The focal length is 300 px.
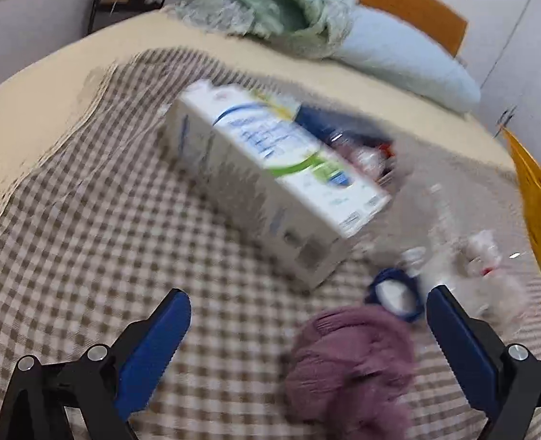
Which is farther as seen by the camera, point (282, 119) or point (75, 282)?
point (282, 119)

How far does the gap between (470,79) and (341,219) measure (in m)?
1.395

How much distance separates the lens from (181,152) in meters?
0.265

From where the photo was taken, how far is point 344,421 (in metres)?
0.126

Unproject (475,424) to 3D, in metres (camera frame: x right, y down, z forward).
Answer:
(0.157, 0.170, 0.152)

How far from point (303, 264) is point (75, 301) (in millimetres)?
159

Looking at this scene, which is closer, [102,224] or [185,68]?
[102,224]

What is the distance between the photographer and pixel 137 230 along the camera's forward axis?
0.673 ft

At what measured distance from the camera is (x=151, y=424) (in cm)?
11.8

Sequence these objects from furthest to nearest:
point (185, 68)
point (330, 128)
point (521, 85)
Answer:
point (521, 85), point (185, 68), point (330, 128)

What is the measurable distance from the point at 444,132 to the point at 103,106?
91.7 centimetres

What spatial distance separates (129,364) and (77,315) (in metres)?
0.109

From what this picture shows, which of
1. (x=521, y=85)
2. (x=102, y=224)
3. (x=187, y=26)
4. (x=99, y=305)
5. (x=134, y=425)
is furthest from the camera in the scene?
(x=521, y=85)

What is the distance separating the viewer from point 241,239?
0.234m

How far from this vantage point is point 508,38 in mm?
1363

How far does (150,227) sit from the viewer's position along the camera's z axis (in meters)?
0.212

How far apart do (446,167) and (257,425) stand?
0.627 meters

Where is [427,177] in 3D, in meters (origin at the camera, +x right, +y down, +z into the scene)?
(0.281, -0.077, 0.476)

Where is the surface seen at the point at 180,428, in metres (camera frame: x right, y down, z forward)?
(-0.051, 0.108, 0.122)

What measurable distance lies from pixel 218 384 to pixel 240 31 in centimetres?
88.7

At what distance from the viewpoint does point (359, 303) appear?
0.724 ft

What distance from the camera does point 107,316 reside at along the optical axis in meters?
0.152

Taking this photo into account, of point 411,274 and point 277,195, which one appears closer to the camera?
point 277,195
